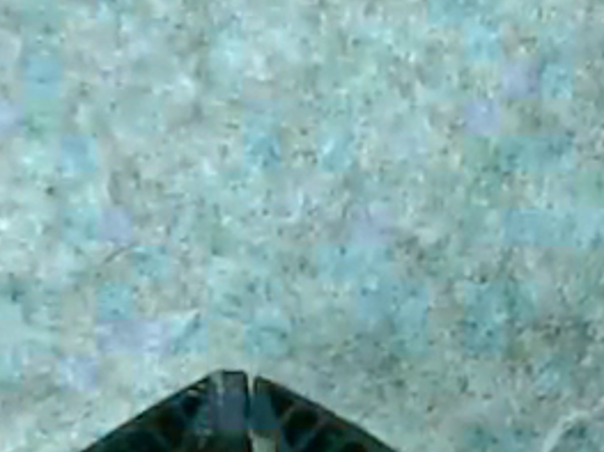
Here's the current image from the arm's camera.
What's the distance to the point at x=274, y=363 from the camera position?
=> Around 0.141 m.
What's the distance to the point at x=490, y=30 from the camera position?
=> Around 0.145 m.
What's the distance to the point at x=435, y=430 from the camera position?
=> Around 0.143 m.
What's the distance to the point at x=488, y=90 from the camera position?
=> Around 0.145 m.
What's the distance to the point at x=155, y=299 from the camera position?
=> Around 0.140 m.
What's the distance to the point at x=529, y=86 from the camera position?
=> Around 0.145 m.
